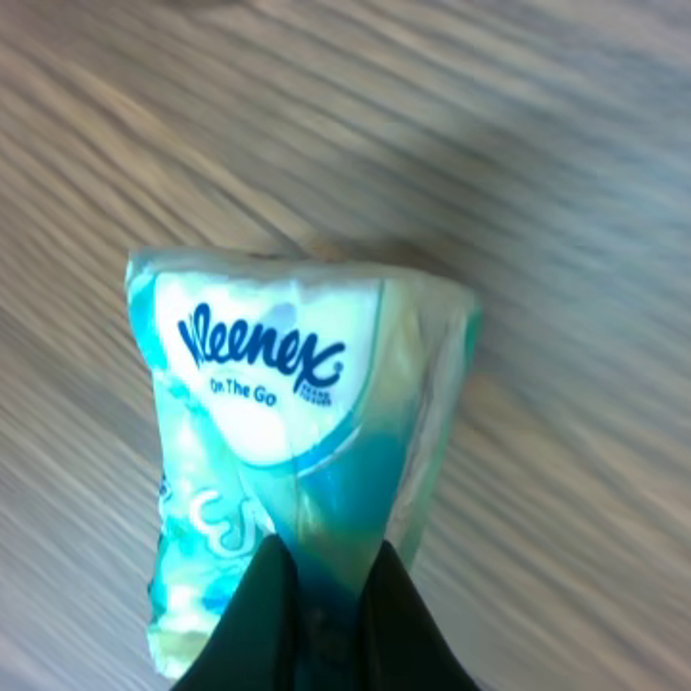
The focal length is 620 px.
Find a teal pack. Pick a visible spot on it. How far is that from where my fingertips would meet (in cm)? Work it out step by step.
Where the fingertips would meet: at (344, 571), depth ≈ 9.5 cm
Teal pack: at (306, 354), depth ≈ 8.4 cm
Forward = object depth - fingertip depth = 8.4 - 9.5 = -1.1 cm
Right of the fingertips ≈ -0.5 cm
Down from the fingertips ≈ -3.3 cm
Distance = √(forward² + right² + down²) = √((-1.1)² + (-0.5)² + (-3.3)²) = 3.5 cm
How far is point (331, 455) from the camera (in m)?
0.08
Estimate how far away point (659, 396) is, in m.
0.15
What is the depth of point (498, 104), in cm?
14.8
